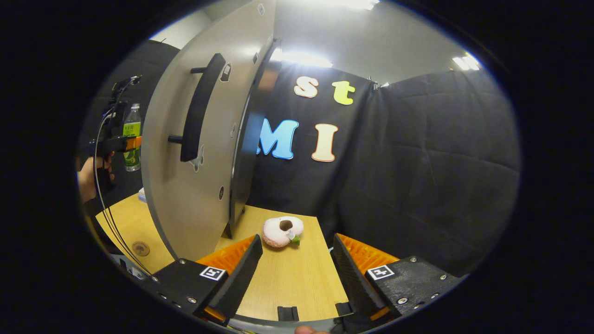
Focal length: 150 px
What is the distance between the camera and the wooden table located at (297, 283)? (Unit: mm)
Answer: The camera is 333 millimeters from the wooden table located at (297, 283).
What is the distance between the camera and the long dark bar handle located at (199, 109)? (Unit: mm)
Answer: The camera is 108 millimeters from the long dark bar handle located at (199, 109).
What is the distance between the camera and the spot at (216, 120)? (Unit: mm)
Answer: The camera is 223 millimeters from the spot at (216, 120).
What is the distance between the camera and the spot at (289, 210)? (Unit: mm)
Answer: The camera is 879 millimeters from the spot at (289, 210).
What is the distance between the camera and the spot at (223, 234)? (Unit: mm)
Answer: The camera is 478 millimeters from the spot at (223, 234).
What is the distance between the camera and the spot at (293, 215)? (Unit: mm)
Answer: The camera is 762 millimeters from the spot at (293, 215).
